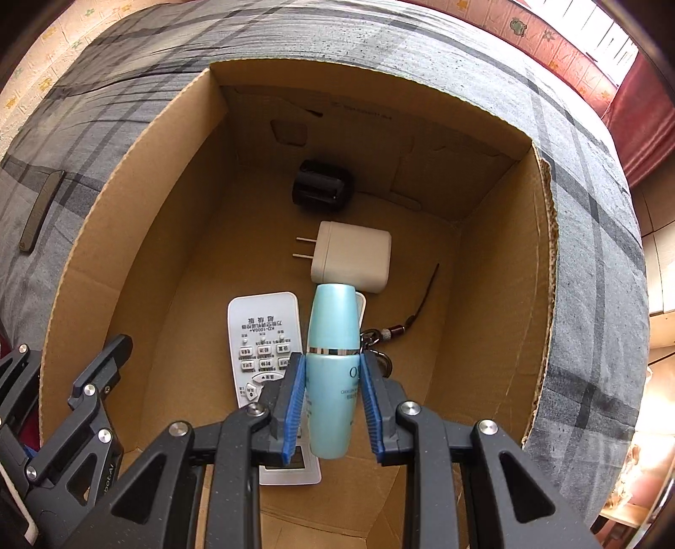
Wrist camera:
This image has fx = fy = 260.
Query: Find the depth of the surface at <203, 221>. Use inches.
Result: Approximately 7.4 inches.
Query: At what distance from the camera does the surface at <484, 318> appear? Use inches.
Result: Approximately 5.1 inches.
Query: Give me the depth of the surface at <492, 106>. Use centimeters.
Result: Approximately 25.3 centimeters.
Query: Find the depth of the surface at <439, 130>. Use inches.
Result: Approximately 4.8 inches.
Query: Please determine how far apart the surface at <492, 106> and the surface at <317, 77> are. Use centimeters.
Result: Approximately 32.1 centimeters.
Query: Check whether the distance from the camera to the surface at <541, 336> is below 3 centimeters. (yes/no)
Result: No.
